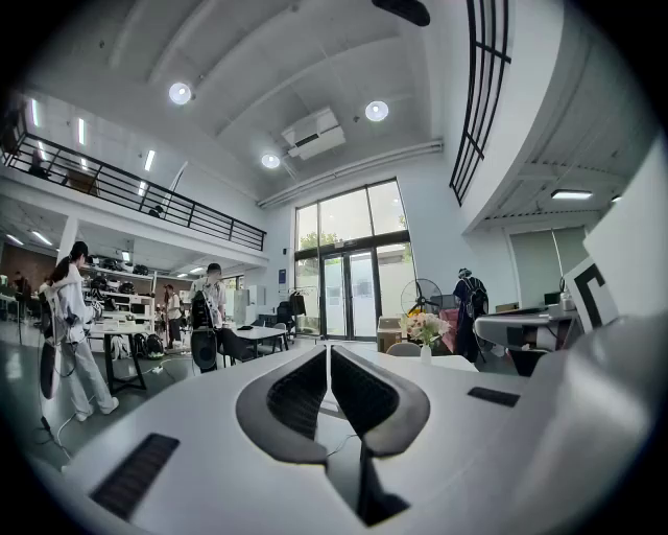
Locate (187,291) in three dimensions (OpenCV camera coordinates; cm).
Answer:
(-699.6, 117.7, 607.3)

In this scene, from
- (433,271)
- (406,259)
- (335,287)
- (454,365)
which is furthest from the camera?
(335,287)

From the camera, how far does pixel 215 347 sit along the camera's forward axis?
1.507m

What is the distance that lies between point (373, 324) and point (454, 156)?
15.256 feet

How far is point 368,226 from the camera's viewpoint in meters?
4.375

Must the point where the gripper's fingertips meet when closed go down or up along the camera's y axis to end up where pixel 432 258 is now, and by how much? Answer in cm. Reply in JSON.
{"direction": "up", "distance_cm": 24.5}

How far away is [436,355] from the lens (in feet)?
7.872

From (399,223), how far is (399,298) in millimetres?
2012

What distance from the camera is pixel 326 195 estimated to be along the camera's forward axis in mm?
5099

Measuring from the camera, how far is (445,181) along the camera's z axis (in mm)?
3310

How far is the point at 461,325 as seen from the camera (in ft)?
5.863

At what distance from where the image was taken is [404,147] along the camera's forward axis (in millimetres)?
3430

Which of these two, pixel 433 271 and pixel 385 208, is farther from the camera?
pixel 385 208

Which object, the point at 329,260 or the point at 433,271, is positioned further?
the point at 329,260

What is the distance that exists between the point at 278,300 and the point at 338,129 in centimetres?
524.8

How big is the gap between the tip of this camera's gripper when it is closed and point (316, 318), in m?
4.733

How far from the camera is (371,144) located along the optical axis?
13.444 feet

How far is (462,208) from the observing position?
8.629ft

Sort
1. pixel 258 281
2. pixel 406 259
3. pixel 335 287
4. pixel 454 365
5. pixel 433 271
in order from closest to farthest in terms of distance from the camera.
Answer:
pixel 454 365 → pixel 433 271 → pixel 406 259 → pixel 335 287 → pixel 258 281

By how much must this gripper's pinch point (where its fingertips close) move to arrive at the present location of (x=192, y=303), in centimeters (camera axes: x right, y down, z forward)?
(-160.2, 37.0, 134.0)

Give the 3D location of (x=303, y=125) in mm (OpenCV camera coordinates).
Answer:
(-698, -3574, 3168)

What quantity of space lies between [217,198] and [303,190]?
108.41 inches

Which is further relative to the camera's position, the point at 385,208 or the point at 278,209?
the point at 278,209

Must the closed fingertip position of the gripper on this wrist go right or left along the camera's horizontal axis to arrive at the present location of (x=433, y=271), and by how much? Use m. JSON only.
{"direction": "right", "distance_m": 2.328}

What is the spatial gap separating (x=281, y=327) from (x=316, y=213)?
13.185ft

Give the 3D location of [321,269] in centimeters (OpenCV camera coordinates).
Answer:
(-27.0, 6.5, 477.0)

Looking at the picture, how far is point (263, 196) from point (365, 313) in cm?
553.3
